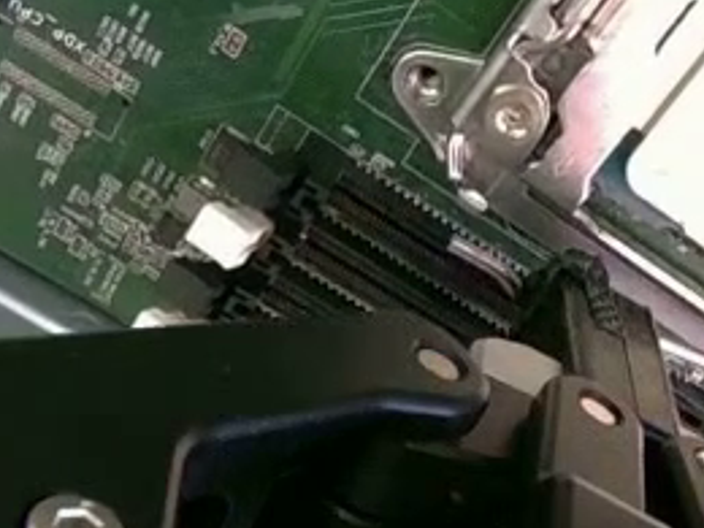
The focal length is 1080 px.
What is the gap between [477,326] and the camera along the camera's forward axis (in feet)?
0.56

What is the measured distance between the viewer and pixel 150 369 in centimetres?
9.6

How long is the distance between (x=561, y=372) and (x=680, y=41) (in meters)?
0.05

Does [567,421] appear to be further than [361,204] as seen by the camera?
No

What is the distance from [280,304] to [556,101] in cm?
5.4

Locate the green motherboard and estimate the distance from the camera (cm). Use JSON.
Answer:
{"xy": [185, 9], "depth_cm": 16.1}

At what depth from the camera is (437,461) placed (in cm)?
10.8

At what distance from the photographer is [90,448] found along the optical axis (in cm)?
8.4

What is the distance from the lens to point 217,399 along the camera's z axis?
0.10m

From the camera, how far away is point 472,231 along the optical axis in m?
0.17

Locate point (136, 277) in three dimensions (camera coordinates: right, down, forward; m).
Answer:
(-0.034, 0.003, 0.181)

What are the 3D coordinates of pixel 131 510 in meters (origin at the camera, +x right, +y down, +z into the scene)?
(-0.016, 0.018, 0.079)

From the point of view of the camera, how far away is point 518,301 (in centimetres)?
16.7

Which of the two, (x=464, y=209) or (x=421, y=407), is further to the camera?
(x=464, y=209)

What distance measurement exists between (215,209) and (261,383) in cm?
5.6

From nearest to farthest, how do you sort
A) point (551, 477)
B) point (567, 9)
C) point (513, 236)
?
point (551, 477), point (567, 9), point (513, 236)

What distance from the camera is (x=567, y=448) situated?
0.353ft

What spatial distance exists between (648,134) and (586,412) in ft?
0.16
